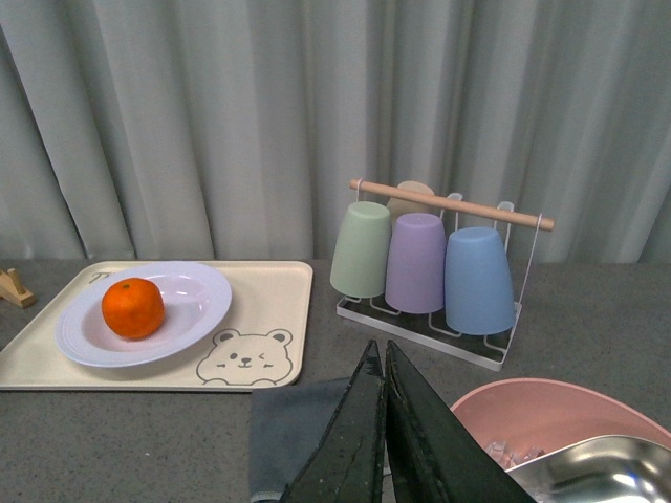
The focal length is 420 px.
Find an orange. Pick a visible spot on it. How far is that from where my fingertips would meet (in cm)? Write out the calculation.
Where the fingertips would meet: at (368, 350), depth ≈ 10.0 cm
Orange: at (133, 309), depth ≈ 52.5 cm
Forward = object depth − fingertip depth = 52.5 − 10.0 = 42.5 cm
Right of the fingertips ≈ -26.4 cm
Down from the fingertips ≈ 4.5 cm
Total distance = √(forward² + right² + down²) = √(42.5² + (-26.4)² + 4.5²) = 50.2 cm
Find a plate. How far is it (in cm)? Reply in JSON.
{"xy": [196, 293], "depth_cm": 63.5}
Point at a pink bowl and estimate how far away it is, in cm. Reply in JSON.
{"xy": [546, 414], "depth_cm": 36.5}
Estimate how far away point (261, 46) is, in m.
0.561
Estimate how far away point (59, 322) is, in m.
0.551
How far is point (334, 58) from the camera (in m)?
0.587
